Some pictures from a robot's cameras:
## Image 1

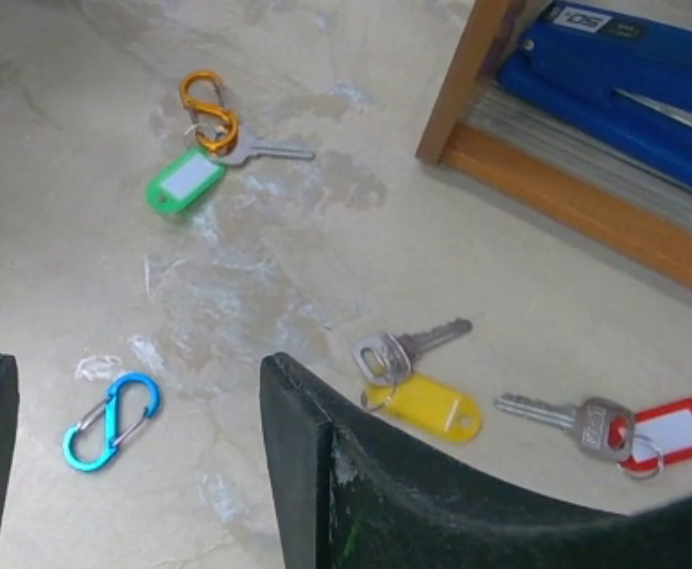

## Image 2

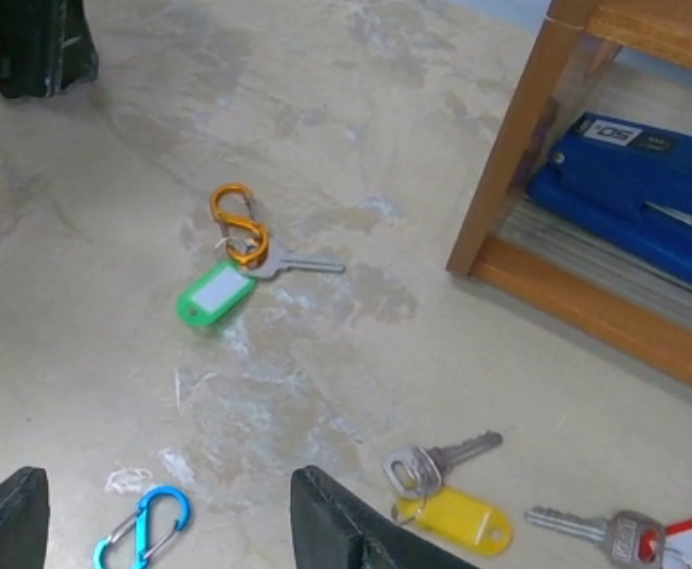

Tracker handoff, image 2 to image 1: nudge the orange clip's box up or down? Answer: up
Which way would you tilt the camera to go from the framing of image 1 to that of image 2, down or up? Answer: up
